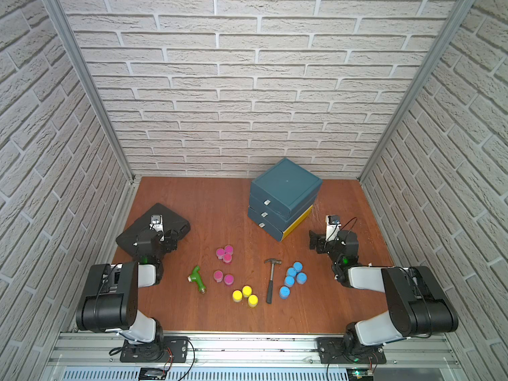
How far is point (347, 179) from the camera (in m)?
1.242
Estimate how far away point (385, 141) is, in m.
1.061
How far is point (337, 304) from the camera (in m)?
0.850
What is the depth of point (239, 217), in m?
1.087
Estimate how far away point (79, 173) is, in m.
0.858
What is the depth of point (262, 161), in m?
1.198
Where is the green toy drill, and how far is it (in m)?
(195, 277), 0.888 m
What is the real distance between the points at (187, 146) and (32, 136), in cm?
58.7
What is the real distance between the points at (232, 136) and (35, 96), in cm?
68.5
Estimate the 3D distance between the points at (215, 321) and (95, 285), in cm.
45.7
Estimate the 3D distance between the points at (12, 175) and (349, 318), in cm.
106.2
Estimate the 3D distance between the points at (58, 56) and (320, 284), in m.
1.151
